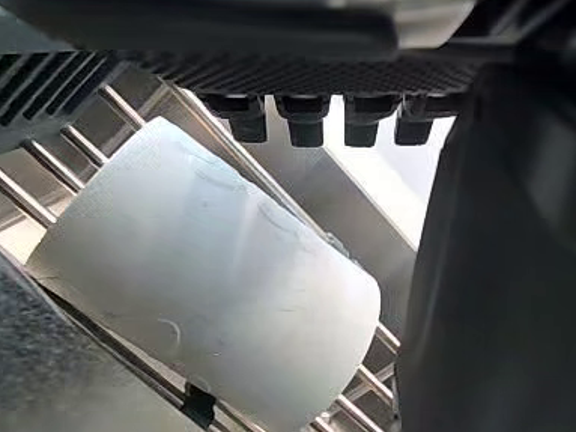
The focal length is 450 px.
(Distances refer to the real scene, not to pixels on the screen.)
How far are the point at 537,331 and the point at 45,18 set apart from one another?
6.8cm

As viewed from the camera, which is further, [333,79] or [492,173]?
[333,79]

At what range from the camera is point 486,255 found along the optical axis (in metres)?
0.051

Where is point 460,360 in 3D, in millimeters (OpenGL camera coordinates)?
(23, -19, -56)

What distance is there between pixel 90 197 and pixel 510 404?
13.1cm

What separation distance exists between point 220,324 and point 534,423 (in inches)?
4.39

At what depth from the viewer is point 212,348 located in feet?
0.492

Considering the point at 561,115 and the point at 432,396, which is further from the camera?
the point at 432,396

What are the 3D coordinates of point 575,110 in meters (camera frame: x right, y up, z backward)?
(0.028, 0.010, -0.041)

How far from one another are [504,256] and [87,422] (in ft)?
0.307

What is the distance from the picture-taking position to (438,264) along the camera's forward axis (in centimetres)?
5.9

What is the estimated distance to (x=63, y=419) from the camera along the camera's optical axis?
9.8 cm

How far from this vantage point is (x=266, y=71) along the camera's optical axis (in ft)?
0.225

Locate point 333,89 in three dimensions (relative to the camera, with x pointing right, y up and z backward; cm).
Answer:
(0.8, 2.2, -7.7)

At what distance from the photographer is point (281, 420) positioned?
15.5 centimetres

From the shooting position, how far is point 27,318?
0.106 meters

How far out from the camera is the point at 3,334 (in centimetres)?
10.1

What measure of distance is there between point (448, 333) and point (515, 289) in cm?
1.2

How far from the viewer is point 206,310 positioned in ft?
0.488

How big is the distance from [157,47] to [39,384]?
0.257 feet
